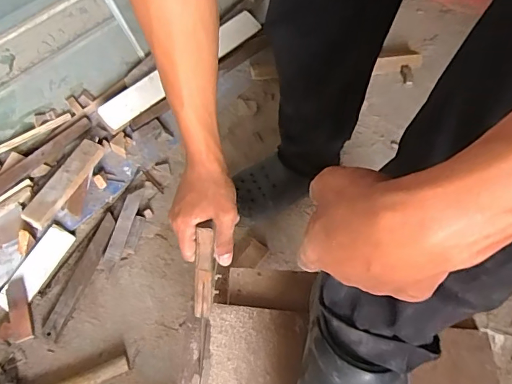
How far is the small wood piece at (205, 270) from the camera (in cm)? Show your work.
Endpoints: (206, 222), (203, 318)
Real span ≈ 10.7 cm
Apparent span = sqrt((206 - 203)^2 + (318 - 222)^2) = 96 px
Focal length ≈ 430 px
Distance = focal length * real span / apparent span = 430 * 10.7 / 96 = 47.9 cm
